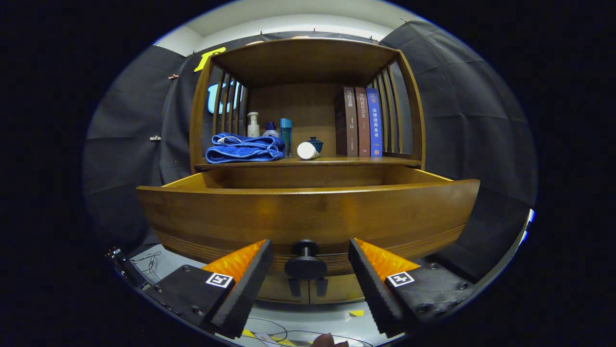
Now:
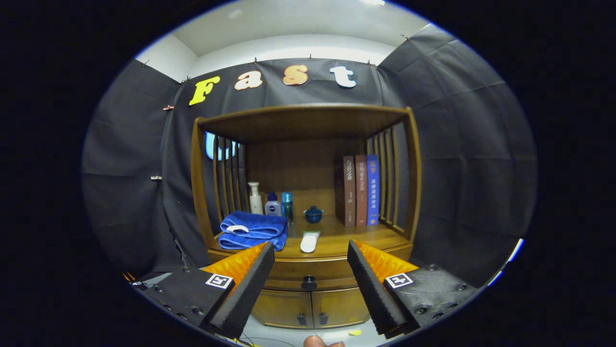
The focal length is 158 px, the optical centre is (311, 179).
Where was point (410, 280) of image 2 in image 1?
on the gripper
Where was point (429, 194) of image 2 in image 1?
[431, 152]
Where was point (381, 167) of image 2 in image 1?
[382, 105]
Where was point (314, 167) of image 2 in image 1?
[315, 107]
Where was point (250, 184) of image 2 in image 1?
[249, 114]
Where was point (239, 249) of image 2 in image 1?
[228, 162]
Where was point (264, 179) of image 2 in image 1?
[265, 117]
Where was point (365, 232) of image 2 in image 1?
[369, 158]
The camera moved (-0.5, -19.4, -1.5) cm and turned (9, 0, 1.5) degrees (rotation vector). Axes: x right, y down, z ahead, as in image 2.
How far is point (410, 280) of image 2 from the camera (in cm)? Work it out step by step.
Match in image 1: it moves with the camera, so can't triangulate
Estimated depth ≈ 5.7 cm
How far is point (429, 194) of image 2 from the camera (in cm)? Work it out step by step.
Match in image 1: (431, 152)
Lens distortion: too large to triangulate
Estimated depth ≈ 75.1 cm
